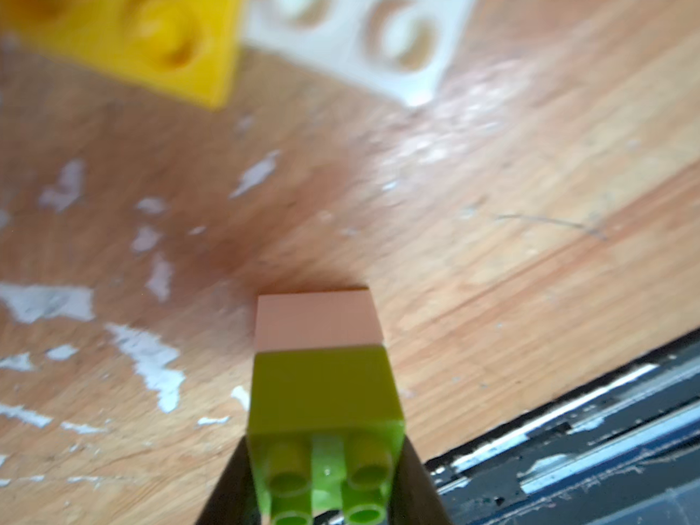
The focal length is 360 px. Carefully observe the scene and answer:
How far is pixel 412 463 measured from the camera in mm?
85

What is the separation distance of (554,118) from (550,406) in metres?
0.117

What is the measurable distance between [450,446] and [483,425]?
16 millimetres

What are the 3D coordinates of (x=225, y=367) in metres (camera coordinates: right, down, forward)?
(-0.039, 0.031, 0.112)

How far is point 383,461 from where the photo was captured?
0.250 feet

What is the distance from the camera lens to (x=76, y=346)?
0.098 meters

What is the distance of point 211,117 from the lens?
72mm

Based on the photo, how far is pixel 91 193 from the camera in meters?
0.076

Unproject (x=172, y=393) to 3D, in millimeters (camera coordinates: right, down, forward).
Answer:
(-58, 40, 115)

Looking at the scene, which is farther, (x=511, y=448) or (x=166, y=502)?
(x=511, y=448)

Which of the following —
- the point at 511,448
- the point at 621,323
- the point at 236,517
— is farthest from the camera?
the point at 511,448

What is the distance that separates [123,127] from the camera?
70mm

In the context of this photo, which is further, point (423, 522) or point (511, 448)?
point (511, 448)

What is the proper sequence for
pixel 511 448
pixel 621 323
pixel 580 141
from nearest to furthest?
pixel 580 141 < pixel 621 323 < pixel 511 448

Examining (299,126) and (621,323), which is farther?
(621,323)

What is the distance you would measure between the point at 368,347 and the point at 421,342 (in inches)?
1.34

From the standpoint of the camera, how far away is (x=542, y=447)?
0.176 meters

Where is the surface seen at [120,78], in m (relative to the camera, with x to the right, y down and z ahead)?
(-0.044, -0.033, 0.065)

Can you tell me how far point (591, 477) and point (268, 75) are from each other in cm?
23.1

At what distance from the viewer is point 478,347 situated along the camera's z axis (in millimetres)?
126

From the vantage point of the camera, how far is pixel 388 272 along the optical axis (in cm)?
10.2

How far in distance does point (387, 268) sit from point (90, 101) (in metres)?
0.077

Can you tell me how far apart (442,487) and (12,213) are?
19.8cm
